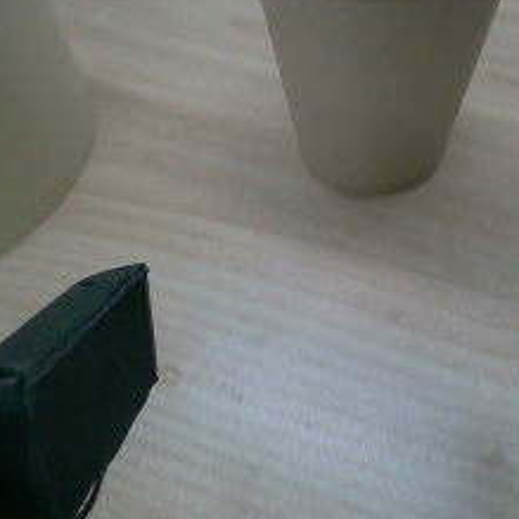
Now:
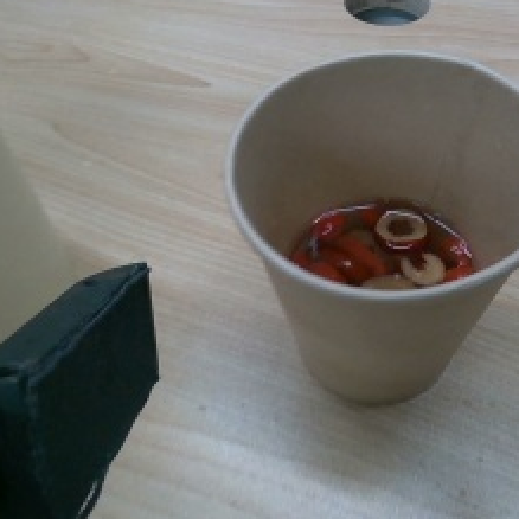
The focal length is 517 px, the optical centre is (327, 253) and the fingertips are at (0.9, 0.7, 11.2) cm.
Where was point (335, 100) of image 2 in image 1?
out of view
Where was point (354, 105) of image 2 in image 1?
out of view
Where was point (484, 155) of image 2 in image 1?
out of view
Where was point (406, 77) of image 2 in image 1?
out of view
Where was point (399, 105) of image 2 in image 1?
out of view
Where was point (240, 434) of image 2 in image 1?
[246, 218]
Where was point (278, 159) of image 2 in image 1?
out of view
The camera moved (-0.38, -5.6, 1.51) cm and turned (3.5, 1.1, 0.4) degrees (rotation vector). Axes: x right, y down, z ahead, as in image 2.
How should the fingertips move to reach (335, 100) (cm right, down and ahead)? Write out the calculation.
Match in image 1: out of view, so can't triangulate
Estimated depth ≈ 13.6 cm
Right of the camera = (x - centre x) · depth / focal length = (335 - 327) · 13.6 / 517 = 0.2 cm
Down from the camera = (y - centre y) · depth / focal length = (100 - 253) · 13.6 / 517 = -4.0 cm
Offset = (right, down, depth) - fingertips = (0.2, -4.0, 13.6) - (0.9, 0.7, 11.2) = (-0.7, -4.7, 2.4) cm
Would closing now pinch that exact spot? no
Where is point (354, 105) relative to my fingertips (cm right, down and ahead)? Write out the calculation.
Match in image 1: out of view, so can't triangulate
Estimated depth ≈ 13.9 cm
Right of the camera = (x - centre x) · depth / focal length = (354 - 327) · 13.9 / 517 = 0.7 cm
Down from the camera = (y - centre y) · depth / focal length = (105 - 253) · 13.9 / 517 = -4.0 cm
Offset = (right, down, depth) - fingertips = (0.7, -4.0, 13.9) - (0.9, 0.7, 11.2) = (-0.2, -4.7, 2.7) cm
Would closing now pinch that exact spot? no
